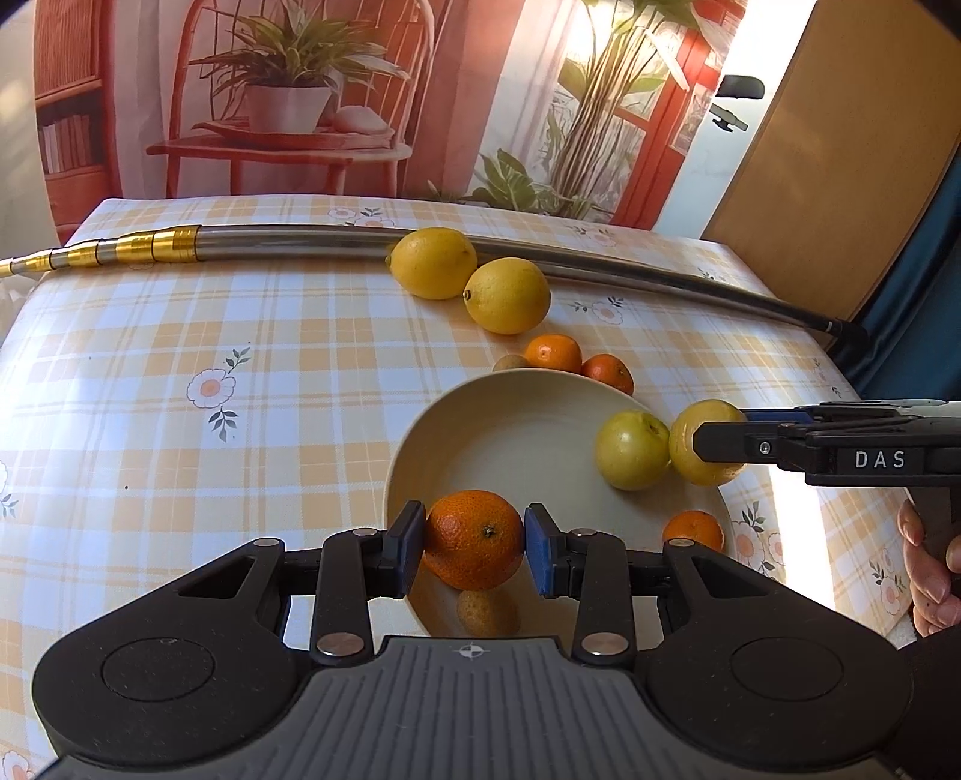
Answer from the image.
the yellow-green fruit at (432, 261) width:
5.8 cm
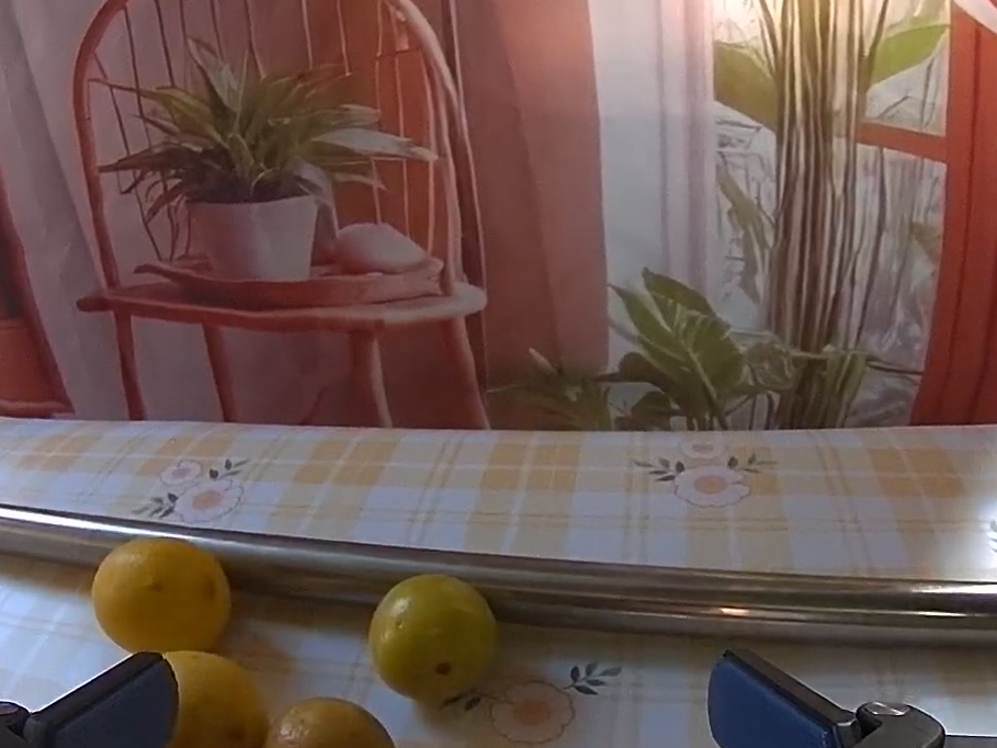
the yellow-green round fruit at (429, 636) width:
4.7 cm
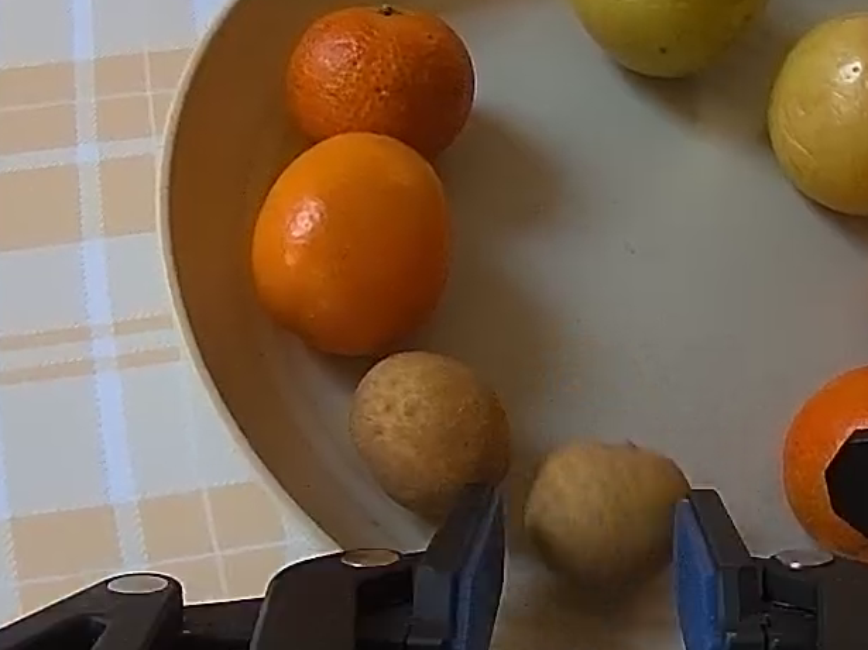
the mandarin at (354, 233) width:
3.5 cm
